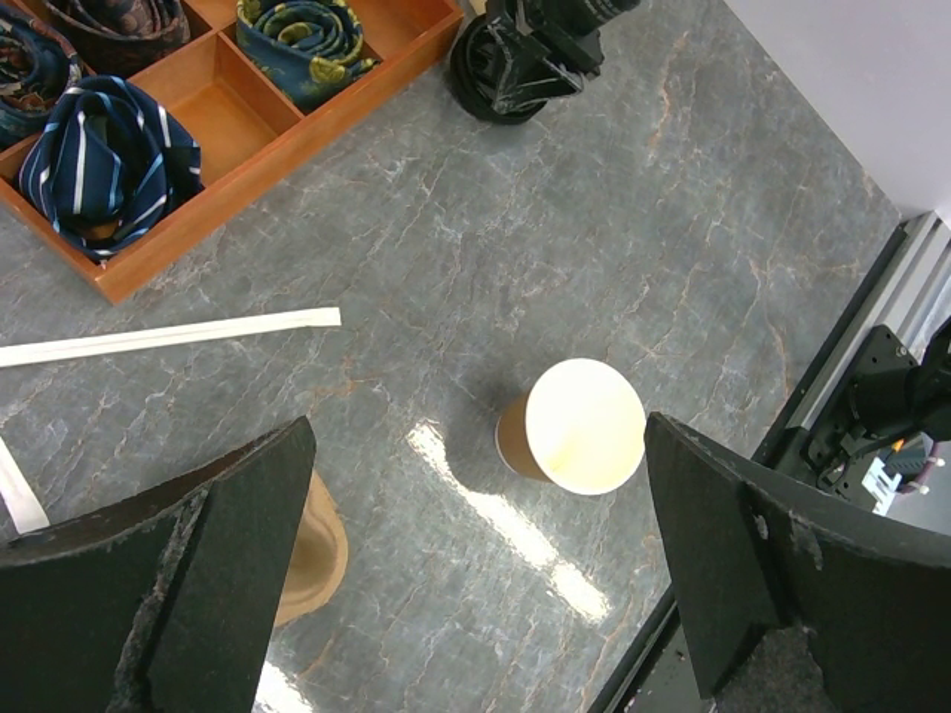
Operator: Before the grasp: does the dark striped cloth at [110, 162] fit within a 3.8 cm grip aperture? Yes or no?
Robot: no
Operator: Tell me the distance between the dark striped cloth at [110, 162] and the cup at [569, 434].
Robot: The segment joining the dark striped cloth at [110, 162] and the cup at [569, 434] has a length of 32.0 cm.
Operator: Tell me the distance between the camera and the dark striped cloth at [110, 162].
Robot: The depth of the dark striped cloth at [110, 162] is 33.4 cm.
